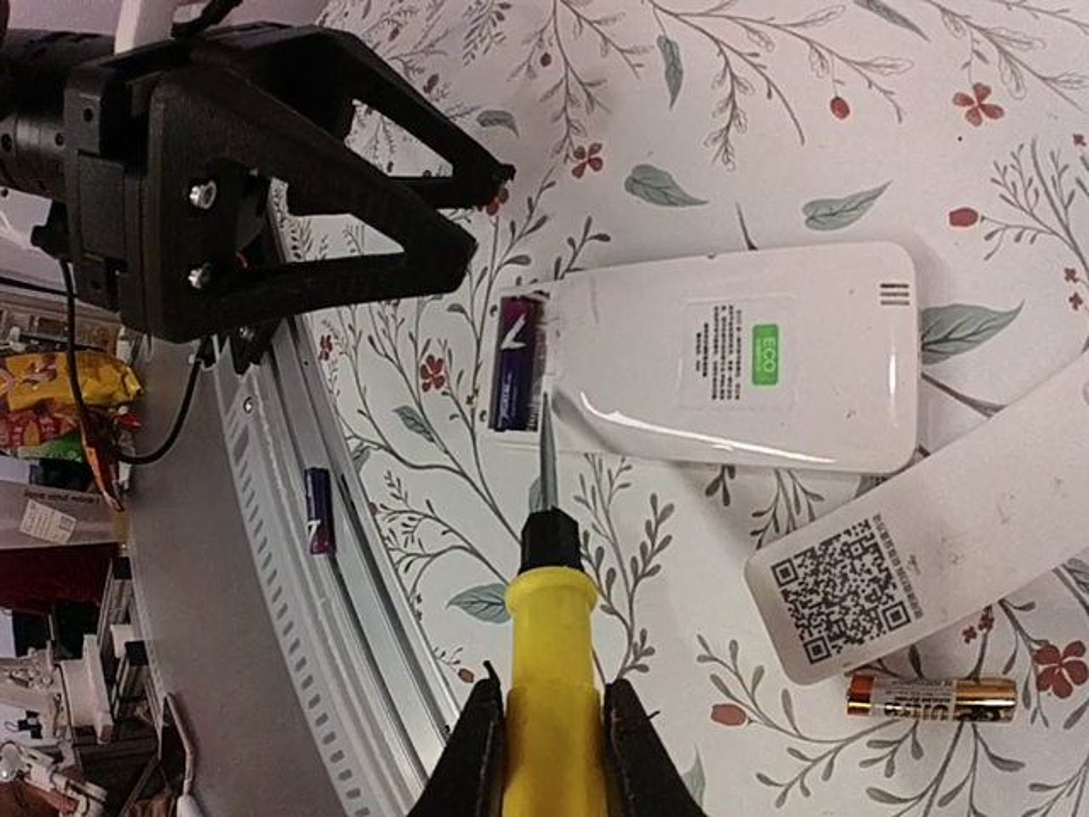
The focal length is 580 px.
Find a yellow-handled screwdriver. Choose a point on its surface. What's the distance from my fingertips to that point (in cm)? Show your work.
Where the fingertips would meet: pixel (555, 703), depth ≈ 9.3 cm
Yellow-handled screwdriver: pixel (553, 702), depth ≈ 8.6 cm
Ahead = object depth − fingertip depth = 8.6 − 9.3 = -0.7 cm
Right of the fingertips ≈ 0.0 cm
Down from the fingertips ≈ -0.4 cm
Straight-line distance = √(ahead² + right² + down²) = √((-0.7)² + 0.0² + (-0.4)²) = 0.8 cm
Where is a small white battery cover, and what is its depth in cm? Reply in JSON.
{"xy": [989, 514], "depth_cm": 9.4}
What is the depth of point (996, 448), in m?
0.09
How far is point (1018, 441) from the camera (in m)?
0.09
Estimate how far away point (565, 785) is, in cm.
6.5
